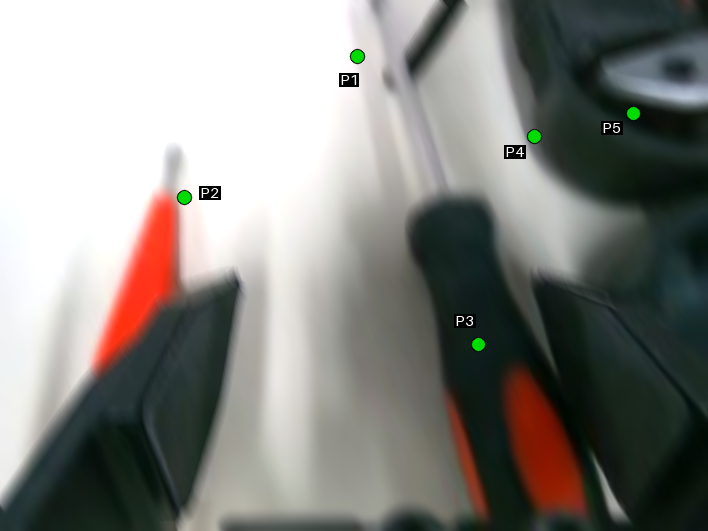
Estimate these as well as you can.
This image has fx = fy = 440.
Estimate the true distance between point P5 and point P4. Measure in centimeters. The segment joining point P5 and point P4 has a length of 2.7 centimeters.
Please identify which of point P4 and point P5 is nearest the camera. Between point P4 and point P5, the one that comes first in depth is point P5.
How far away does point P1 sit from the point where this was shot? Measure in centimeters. From where the picture was taken, point P1 is about 14.8 centimeters away.
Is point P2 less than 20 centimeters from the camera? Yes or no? Yes
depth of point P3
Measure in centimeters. In camera coordinates, point P3 has a depth of 9.4 centimeters.
